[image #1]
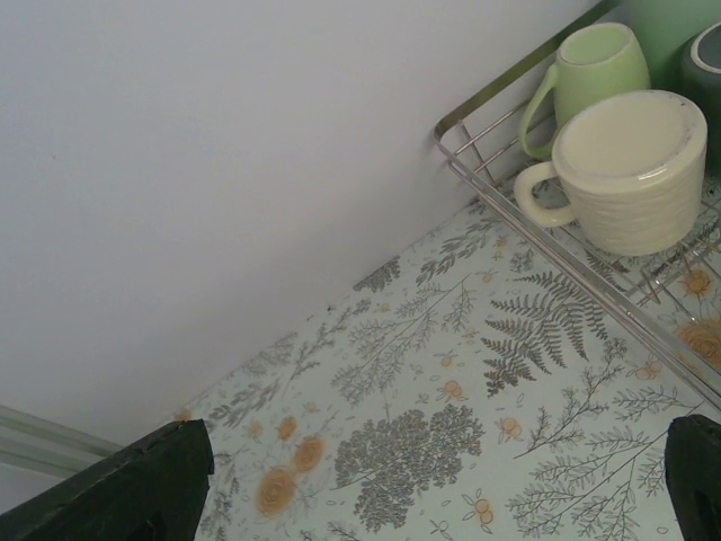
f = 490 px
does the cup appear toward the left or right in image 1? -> right
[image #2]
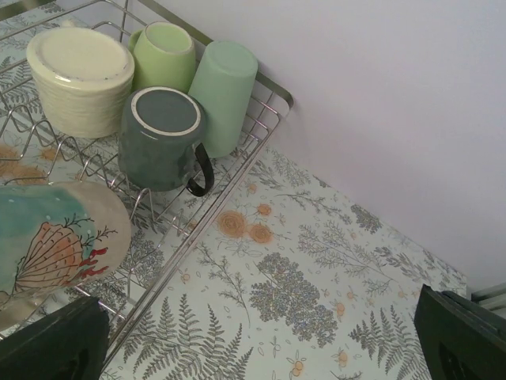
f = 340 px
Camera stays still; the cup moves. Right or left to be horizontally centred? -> right
